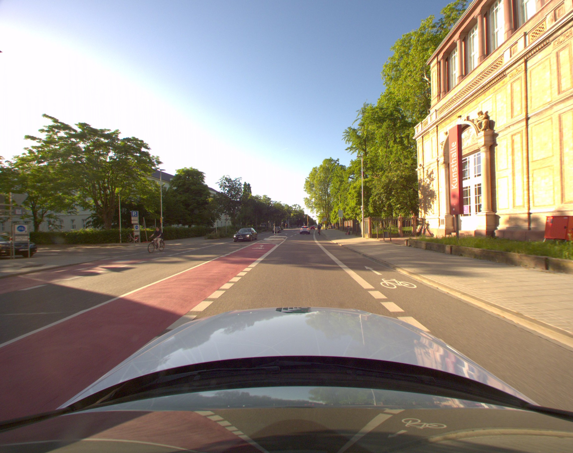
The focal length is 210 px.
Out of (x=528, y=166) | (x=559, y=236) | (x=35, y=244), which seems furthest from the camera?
(x=35, y=244)

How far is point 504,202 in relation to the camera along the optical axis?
1217 cm

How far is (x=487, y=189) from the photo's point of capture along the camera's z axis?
1282cm

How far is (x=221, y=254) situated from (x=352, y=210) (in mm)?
17519

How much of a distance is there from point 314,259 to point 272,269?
104 inches

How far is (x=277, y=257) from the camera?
1046cm

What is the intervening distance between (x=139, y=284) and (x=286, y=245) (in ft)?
37.3

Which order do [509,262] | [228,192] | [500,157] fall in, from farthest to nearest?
[228,192], [500,157], [509,262]

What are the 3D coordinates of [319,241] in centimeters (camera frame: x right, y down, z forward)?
(273, 151, 1993)

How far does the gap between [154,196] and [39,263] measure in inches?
725

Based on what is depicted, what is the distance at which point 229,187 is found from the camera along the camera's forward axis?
121ft

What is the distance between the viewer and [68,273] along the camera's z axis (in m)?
7.58

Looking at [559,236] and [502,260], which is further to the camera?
[559,236]

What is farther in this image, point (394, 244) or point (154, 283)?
point (394, 244)

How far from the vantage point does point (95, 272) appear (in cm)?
779

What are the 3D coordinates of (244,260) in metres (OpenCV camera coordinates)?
(-1.99, 1.52, 9.26)

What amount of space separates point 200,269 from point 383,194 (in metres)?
18.5

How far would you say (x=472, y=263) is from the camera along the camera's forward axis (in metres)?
7.06

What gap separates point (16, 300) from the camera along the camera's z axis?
183 inches

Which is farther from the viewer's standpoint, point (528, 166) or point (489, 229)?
point (489, 229)

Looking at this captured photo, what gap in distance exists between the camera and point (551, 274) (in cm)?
530

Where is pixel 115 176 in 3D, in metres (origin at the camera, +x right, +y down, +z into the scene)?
(-18.99, -5.18, 23.25)

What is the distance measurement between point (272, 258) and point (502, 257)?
8295 millimetres
